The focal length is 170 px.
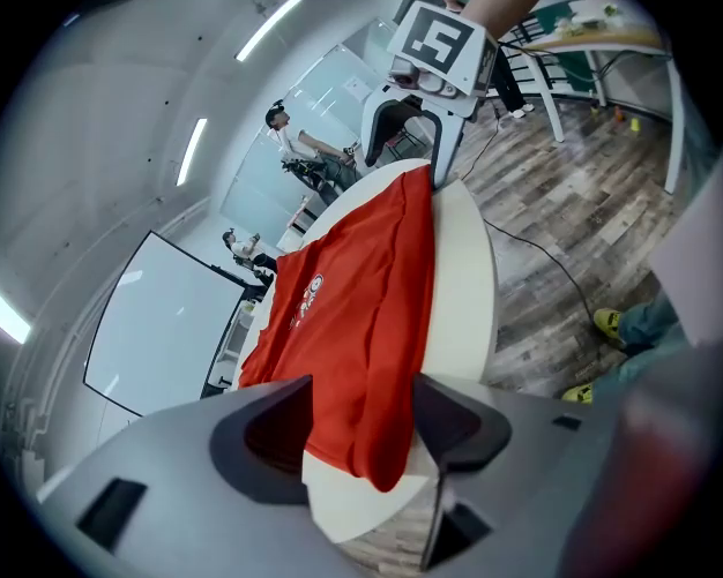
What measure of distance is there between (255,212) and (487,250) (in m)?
4.671

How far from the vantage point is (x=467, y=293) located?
0.113 meters

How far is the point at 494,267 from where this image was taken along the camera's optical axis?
0.109 meters

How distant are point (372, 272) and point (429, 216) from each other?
0.087 m

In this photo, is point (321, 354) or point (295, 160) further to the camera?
point (295, 160)

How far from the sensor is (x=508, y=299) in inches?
27.01

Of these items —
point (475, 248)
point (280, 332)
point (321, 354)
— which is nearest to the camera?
point (475, 248)

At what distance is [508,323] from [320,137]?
12.711ft

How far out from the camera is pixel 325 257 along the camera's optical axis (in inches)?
14.21

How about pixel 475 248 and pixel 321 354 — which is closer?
pixel 475 248

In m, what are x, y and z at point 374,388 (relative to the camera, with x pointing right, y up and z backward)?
(0.009, -0.068, -0.109)

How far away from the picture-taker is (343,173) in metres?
1.396

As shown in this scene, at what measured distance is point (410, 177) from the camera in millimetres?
225

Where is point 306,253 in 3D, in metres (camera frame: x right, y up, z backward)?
(-0.126, 0.082, -0.384)

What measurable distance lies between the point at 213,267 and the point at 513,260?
1.924 metres

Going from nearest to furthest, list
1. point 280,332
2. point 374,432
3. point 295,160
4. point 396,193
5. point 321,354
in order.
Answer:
point 374,432, point 321,354, point 396,193, point 280,332, point 295,160

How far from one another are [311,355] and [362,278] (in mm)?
111

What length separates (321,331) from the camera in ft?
0.673

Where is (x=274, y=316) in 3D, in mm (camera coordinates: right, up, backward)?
(-211, -67, -391)

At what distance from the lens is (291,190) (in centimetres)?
331.5

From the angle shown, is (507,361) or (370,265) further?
(507,361)

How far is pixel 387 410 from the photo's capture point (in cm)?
9.7

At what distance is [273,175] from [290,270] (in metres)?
3.885
